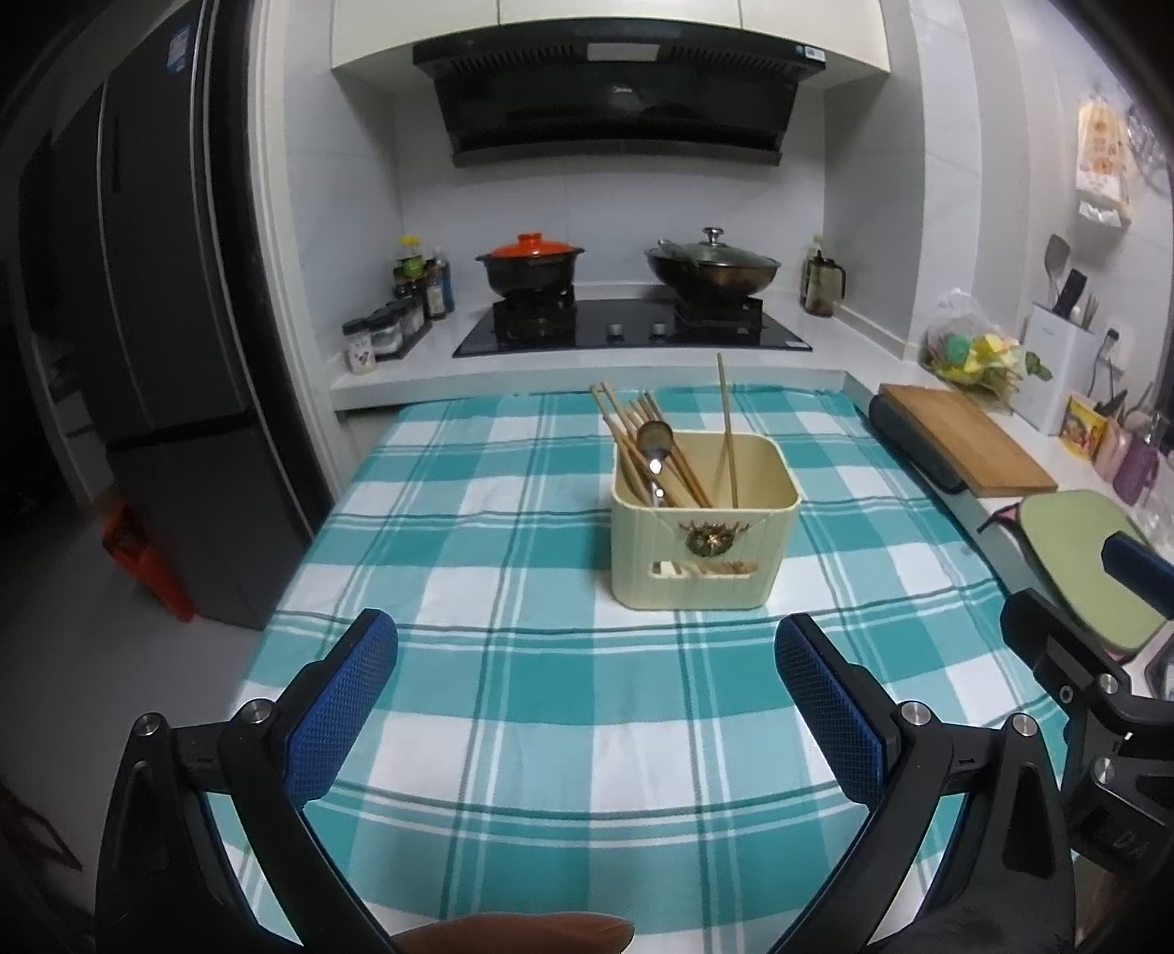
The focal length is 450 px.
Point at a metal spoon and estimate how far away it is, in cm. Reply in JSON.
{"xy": [654, 439], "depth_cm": 41.7}
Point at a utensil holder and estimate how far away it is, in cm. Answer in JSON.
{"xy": [674, 558], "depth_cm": 37.2}
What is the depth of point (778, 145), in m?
0.88
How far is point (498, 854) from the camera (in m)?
0.23
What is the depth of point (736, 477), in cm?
46.0
